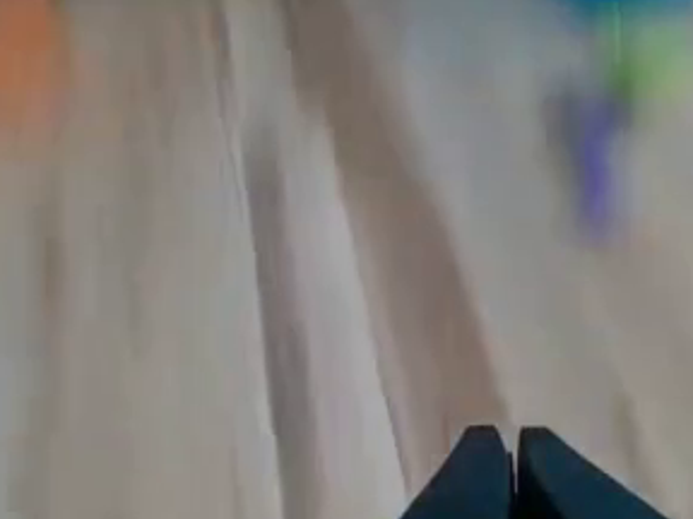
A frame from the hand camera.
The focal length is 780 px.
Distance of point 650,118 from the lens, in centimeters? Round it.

37 centimeters

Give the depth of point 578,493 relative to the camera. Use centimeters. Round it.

8 centimeters

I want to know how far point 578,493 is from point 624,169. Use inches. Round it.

12 inches

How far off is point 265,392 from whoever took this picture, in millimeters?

318 millimeters

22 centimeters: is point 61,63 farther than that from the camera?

yep

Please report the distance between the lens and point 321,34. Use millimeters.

467 millimeters

